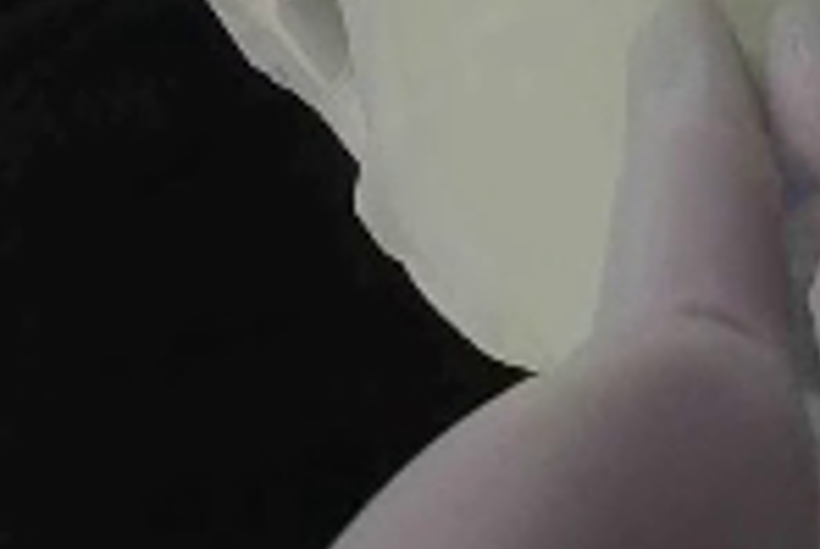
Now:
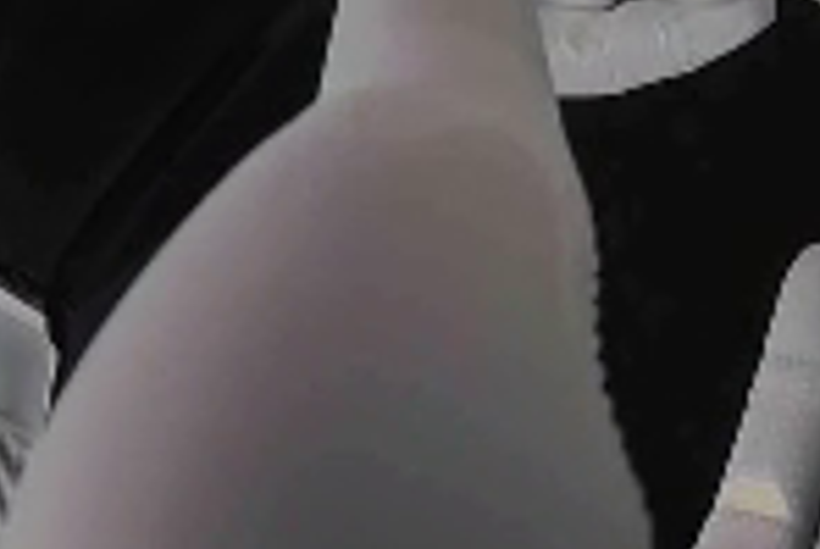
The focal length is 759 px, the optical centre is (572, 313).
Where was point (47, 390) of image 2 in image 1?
out of view
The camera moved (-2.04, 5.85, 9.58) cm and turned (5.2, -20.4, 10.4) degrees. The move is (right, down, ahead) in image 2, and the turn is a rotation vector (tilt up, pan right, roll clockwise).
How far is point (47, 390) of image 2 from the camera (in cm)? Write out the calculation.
Same point in image 1: out of view, so can't triangulate
Estimated depth ≈ 155.8 cm
